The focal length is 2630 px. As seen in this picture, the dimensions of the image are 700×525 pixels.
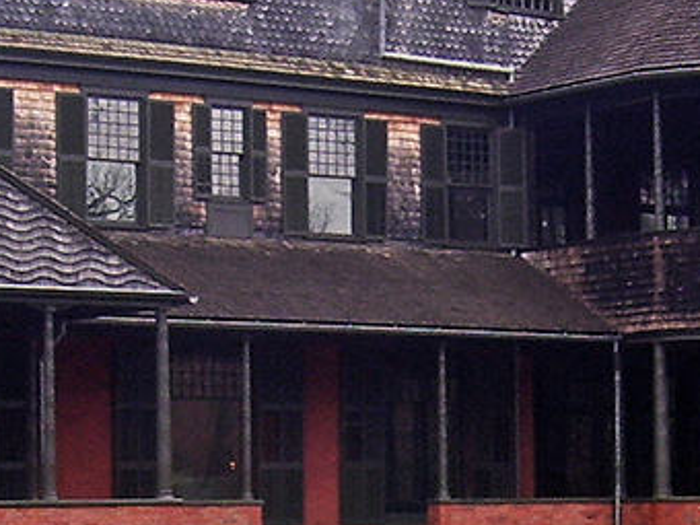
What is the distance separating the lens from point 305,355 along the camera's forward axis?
3231 centimetres

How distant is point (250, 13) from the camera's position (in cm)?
3278

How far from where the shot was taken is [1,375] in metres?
29.7

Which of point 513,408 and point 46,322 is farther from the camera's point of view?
point 513,408

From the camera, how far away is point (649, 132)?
1378 inches

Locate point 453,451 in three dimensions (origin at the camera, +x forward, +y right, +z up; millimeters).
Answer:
(33579, 1310, -2394)

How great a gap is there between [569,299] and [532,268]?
1029mm

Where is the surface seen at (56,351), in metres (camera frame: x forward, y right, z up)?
(30.11, -3.37, -1.02)

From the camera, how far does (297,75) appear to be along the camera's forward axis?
107 feet

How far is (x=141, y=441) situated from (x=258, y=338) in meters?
1.89

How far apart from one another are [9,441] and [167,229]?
135 inches

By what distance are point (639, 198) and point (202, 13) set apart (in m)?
7.04

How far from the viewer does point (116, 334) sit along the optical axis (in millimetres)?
30566

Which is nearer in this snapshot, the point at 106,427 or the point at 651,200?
the point at 106,427

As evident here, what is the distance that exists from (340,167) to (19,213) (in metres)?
7.68

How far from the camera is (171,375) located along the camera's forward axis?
31.4 meters

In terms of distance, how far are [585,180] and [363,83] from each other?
10.5 ft

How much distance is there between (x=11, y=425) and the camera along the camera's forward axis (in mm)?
29812

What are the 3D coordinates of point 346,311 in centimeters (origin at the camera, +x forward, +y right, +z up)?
(3049, -4, -57)

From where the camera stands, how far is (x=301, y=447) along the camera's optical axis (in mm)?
32236

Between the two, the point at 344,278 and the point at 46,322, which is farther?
the point at 344,278
